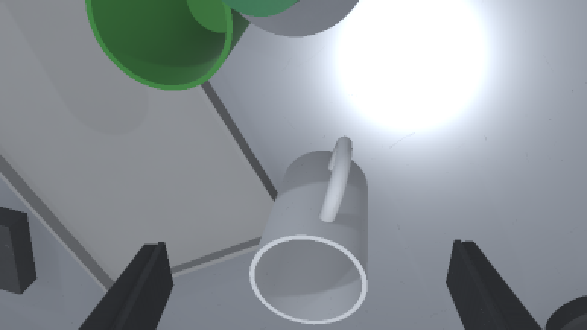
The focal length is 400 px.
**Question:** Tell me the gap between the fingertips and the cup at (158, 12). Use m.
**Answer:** 0.197

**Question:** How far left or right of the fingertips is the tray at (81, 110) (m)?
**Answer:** left: 0.186

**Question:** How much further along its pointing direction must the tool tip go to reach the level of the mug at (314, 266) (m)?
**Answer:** 0.134

